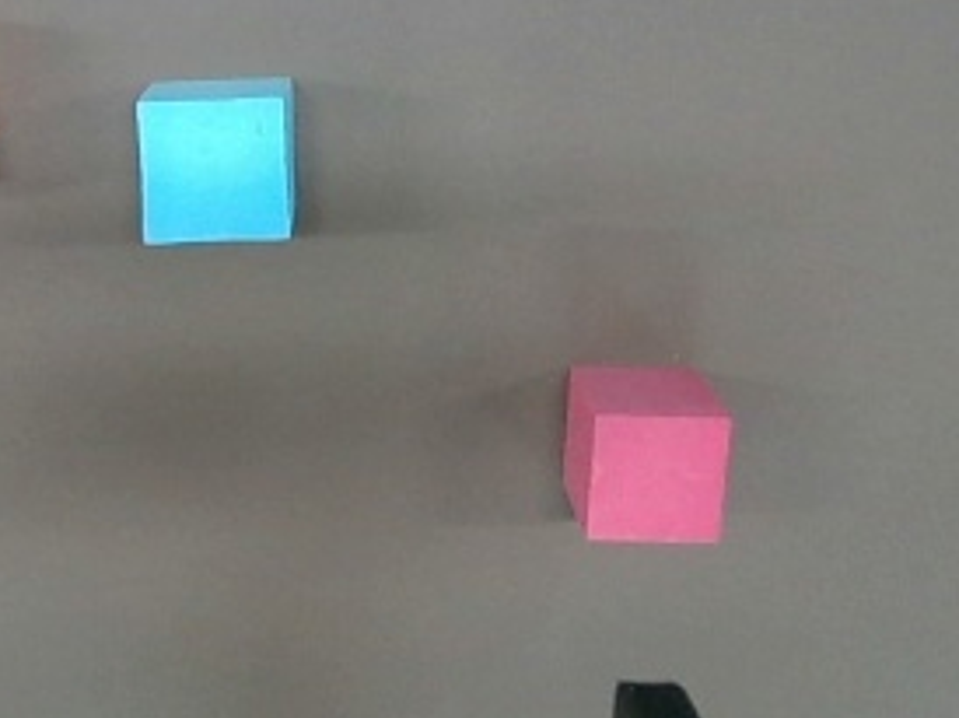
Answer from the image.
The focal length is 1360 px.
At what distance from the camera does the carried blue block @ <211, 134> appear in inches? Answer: approx. 21.3 inches
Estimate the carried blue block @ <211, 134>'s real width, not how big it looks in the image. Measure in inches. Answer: approx. 2.4 inches
